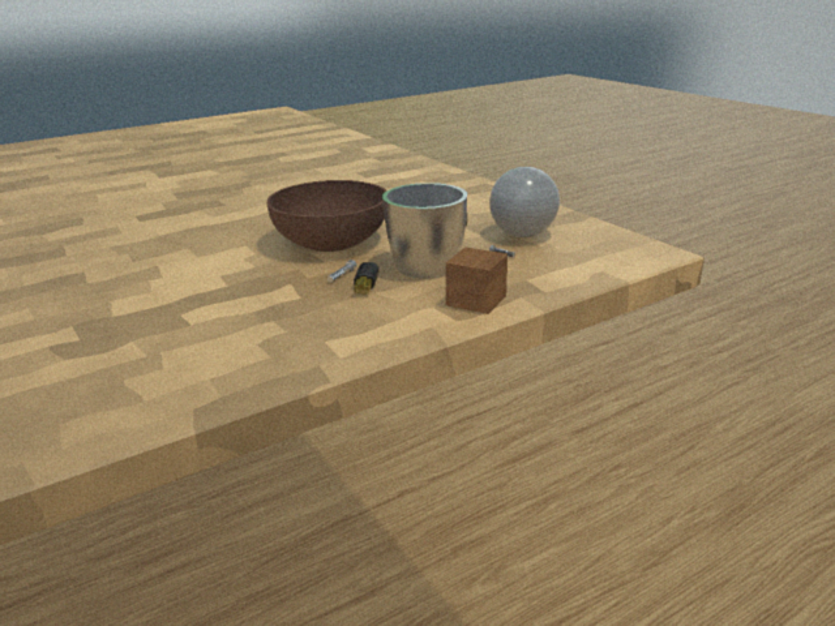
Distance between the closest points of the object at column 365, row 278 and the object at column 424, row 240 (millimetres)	16 millimetres
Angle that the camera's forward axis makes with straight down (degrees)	63 degrees
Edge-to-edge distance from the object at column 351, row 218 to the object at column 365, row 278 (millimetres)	41 millimetres
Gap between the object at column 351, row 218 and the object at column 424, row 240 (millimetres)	20 millimetres
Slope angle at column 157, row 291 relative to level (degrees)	0 degrees
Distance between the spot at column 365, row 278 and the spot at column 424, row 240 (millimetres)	57 millimetres
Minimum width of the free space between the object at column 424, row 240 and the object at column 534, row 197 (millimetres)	51 millimetres
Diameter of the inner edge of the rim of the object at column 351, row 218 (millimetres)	109 millimetres
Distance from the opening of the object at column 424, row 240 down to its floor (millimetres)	60 millimetres
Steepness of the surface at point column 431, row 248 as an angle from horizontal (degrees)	81 degrees
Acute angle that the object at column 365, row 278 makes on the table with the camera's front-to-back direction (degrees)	5 degrees
